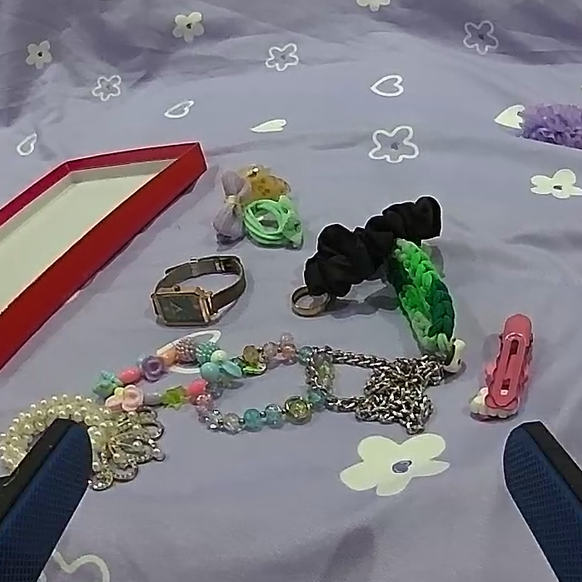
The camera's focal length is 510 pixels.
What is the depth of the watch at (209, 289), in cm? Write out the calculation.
Actual size: about 6.1 cm
Edge pixels: (151, 304), (248, 280)
Size in the image = sqrt((248 - 151)^2 + (304 - 280)^2) = 100 px
Distance from the camera = focal length * actual size / size in the image = 510 * 6.1 / 100 = 31.1 cm
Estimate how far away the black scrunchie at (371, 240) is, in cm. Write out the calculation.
Actual size: about 8.7 cm
Edge pixels: (305, 280), (434, 199)
Size in the image = sqrt((434 - 305)^2 + (280 - 199)^2) = 152 px
Distance from the camera = focal length * actual size / size in the image = 510 * 8.7 / 152 = 29.2 cm
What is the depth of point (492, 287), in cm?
27.8
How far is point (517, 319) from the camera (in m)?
0.234
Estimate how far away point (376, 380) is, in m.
0.239
